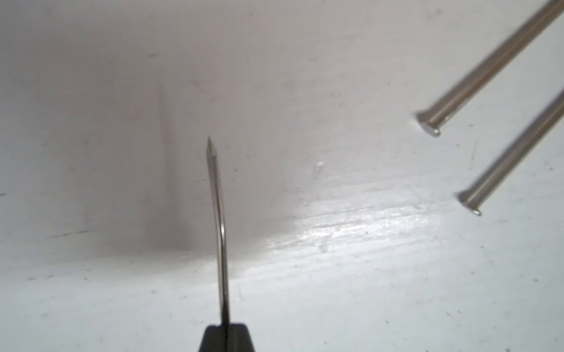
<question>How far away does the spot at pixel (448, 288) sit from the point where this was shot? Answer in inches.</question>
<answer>It's about 5.4 in away.</answer>
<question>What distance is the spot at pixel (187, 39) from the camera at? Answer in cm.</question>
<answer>Roughly 9.5 cm.</answer>
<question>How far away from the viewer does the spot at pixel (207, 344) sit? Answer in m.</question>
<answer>0.083 m, roughly.</answer>
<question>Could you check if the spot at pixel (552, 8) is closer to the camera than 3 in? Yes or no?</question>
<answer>no</answer>
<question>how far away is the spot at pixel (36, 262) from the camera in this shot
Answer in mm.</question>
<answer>About 109 mm from the camera.</answer>
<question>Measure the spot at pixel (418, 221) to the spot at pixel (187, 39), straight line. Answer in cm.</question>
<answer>approx 10.4 cm</answer>
